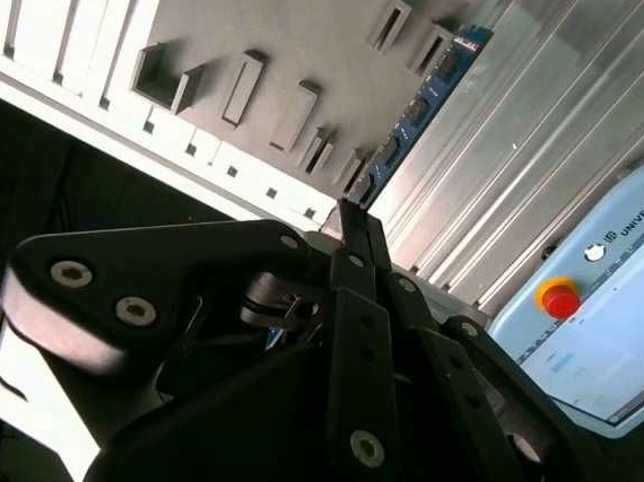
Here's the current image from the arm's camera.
The red button at x=560, y=300 is approximately 29 mm in width.
The red button at x=560, y=300 is at a depth of 387 mm.
